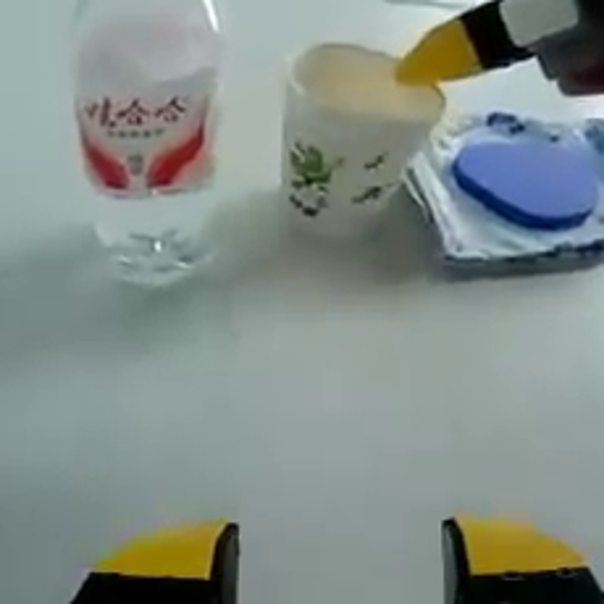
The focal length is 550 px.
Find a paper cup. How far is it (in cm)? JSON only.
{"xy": [358, 127], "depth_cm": 21.6}
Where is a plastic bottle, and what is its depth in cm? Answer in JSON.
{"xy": [148, 30], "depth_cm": 14.8}
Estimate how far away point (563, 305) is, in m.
0.28
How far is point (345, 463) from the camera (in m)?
0.21
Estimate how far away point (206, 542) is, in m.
0.10
